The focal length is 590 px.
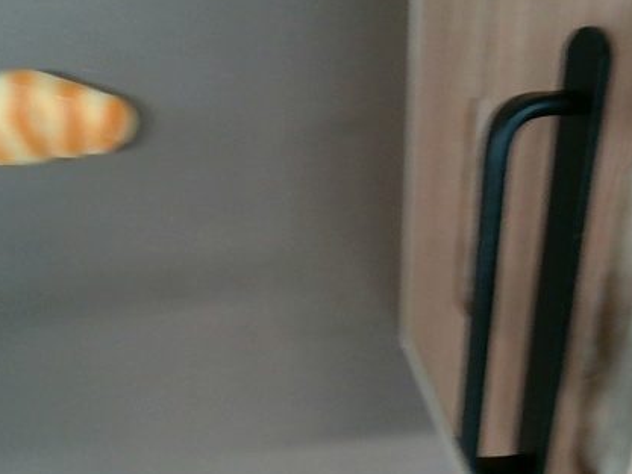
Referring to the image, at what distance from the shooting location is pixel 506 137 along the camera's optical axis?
19.9 cm

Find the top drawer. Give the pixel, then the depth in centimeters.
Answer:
(452, 141), 35.6 centimeters

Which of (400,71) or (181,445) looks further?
(181,445)

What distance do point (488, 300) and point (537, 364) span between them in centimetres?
3.6

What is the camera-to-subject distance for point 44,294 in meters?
0.49

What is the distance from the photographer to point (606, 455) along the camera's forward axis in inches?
7.32

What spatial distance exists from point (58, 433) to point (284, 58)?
0.39 m

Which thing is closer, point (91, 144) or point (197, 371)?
point (91, 144)

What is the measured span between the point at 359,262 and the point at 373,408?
0.493 feet

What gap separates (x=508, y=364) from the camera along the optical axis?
28.9 cm

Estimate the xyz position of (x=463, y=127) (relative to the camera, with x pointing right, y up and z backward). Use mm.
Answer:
(83, 61, -336)

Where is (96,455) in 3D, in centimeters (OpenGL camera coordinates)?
(-20.7, -20.5, -54.3)

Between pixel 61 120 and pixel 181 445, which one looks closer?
pixel 61 120

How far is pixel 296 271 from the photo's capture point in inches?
19.52

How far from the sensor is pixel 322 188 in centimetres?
47.5

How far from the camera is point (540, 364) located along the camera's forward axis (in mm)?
235

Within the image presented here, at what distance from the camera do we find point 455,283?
0.36 metres
